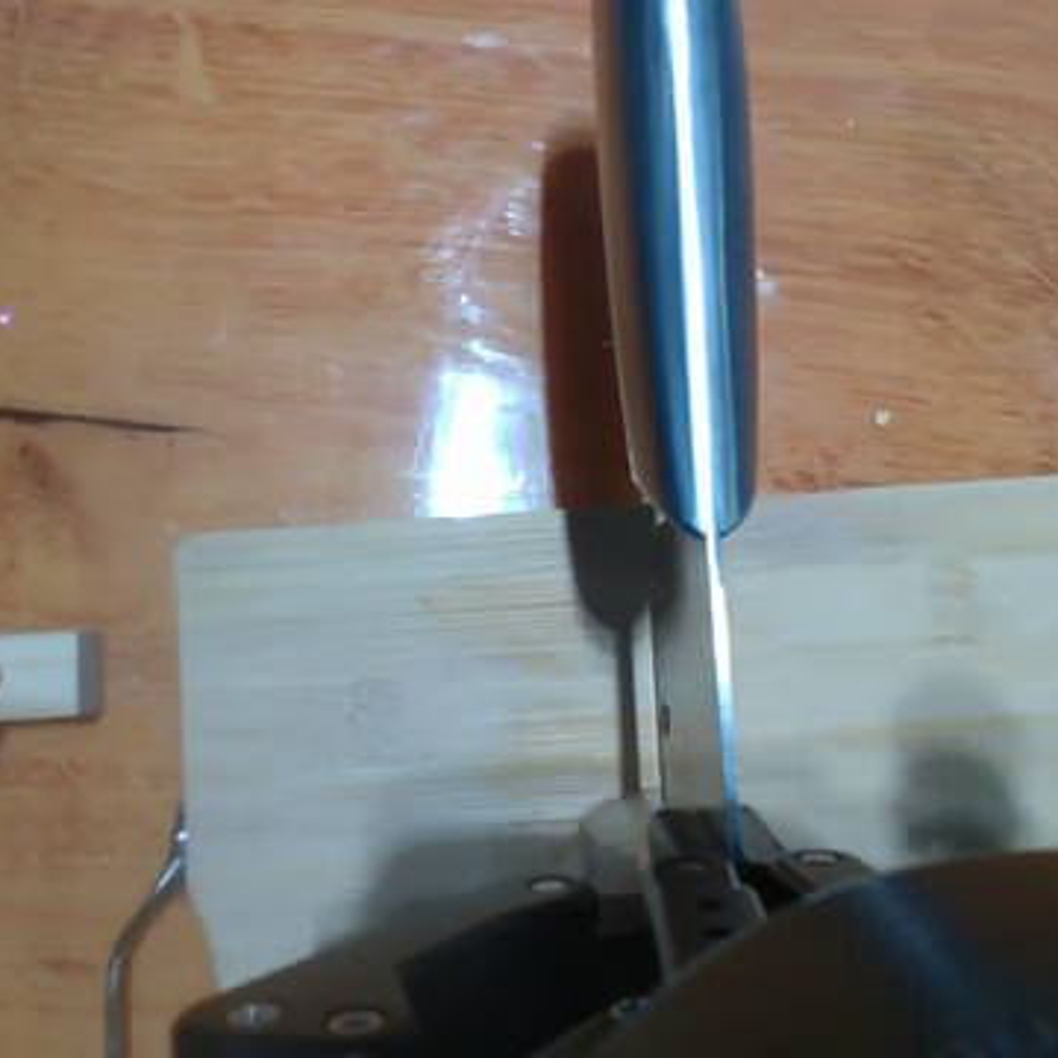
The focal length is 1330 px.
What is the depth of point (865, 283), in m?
0.325
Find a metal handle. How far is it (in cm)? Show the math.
Position in the image: (680, 415)
Endpoints: (608, 271), (752, 263)
Size in pixels = √((752 − 608)² + (271 − 263)²) = 144 px
Physical size ≈ 2.0 cm
Distance from the camera = focal length × physical size ÷ size in pixels = 1330 × 2.0 ÷ 144 = 18.5 cm
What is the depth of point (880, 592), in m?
0.300
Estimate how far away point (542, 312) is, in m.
0.325
